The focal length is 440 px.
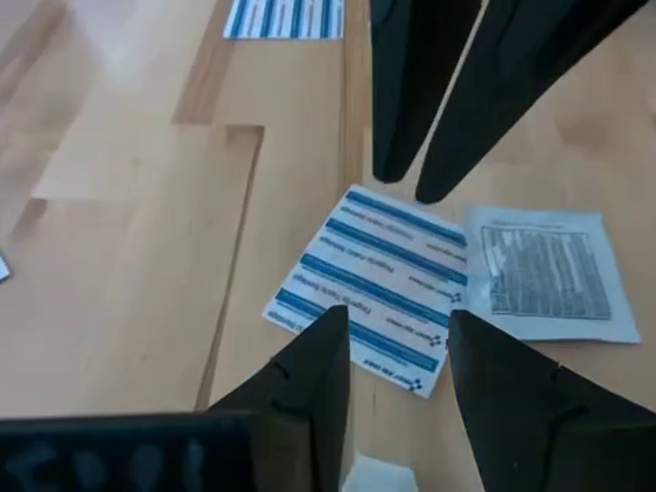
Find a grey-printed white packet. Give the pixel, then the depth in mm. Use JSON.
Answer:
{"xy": [551, 274], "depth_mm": 149}

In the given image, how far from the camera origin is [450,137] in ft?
0.33

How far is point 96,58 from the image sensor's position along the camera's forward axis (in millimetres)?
233

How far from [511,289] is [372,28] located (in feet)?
0.31

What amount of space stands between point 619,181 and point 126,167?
0.20 metres

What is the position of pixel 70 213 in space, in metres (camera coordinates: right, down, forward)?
(-0.098, -0.012, 0.177)

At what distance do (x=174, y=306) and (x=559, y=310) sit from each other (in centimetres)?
12.9

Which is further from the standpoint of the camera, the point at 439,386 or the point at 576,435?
the point at 439,386

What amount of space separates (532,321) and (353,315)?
59 mm

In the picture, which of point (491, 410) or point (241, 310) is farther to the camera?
point (241, 310)

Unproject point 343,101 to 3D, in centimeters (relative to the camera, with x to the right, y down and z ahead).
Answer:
(0.8, -6.7, 20.5)

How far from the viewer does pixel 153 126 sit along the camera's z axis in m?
0.20

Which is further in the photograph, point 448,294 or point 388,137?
point 448,294

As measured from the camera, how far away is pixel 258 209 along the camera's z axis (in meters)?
0.17

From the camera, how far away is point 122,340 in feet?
0.48

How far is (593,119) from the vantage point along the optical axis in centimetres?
19.0

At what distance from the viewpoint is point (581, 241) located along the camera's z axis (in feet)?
0.51

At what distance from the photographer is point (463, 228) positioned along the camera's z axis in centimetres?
16.2
